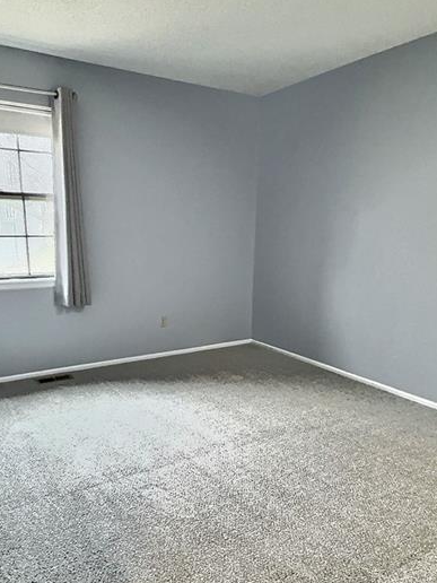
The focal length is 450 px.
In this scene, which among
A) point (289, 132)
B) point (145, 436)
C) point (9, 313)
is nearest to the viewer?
point (145, 436)

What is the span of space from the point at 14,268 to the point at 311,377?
8.78ft

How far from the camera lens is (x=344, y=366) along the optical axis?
13.1ft

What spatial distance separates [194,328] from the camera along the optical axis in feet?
15.3

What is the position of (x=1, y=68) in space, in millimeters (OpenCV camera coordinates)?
(-1587, -1613, 3468)

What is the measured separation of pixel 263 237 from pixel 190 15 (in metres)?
2.29

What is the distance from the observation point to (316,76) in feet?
13.6

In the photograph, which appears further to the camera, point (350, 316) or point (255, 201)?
point (255, 201)

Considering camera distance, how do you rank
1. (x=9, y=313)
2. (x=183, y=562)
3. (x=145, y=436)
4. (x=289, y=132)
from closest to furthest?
1. (x=183, y=562)
2. (x=145, y=436)
3. (x=9, y=313)
4. (x=289, y=132)

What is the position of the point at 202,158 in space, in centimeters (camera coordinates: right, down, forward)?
(-15, -125, 450)

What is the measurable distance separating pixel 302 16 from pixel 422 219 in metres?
1.56

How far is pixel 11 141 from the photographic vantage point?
12.0ft

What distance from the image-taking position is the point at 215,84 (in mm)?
4360

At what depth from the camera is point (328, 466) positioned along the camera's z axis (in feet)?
8.05

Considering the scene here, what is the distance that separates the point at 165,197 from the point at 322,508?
311 cm

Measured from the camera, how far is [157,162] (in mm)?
4235

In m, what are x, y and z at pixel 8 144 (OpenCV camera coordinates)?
(-1.64, -1.13, 3.63)

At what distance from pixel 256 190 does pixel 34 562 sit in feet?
13.1

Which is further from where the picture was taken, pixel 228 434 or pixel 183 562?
pixel 228 434

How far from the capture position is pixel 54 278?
3849 mm

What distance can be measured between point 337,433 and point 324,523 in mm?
974

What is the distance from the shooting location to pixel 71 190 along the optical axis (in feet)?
12.2

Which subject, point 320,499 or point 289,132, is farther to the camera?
point 289,132
